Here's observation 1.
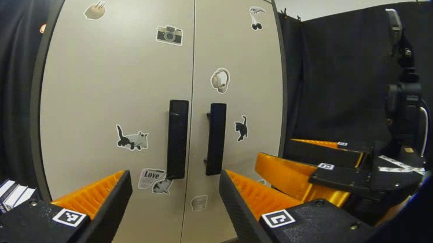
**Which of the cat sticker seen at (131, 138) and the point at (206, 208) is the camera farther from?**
The point at (206, 208)

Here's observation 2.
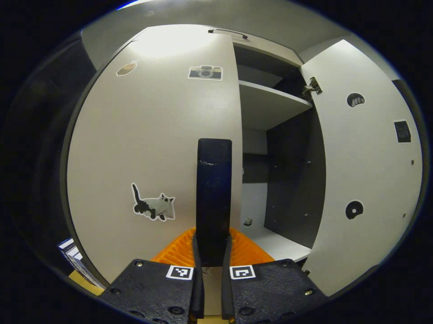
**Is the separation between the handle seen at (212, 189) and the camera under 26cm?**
Yep

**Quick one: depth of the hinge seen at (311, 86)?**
About 26.2cm

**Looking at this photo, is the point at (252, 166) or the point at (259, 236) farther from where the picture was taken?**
The point at (252, 166)

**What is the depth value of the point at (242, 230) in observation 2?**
About 50.0cm

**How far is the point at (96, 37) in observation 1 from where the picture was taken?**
About 21.3cm

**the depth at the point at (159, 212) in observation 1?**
About 31.0cm

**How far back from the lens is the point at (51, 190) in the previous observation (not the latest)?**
About 19.5cm

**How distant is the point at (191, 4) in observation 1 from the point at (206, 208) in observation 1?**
About 48.3cm

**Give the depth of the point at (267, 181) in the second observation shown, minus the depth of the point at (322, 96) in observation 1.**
-54.9cm

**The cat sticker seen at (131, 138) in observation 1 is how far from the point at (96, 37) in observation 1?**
About 19.3cm

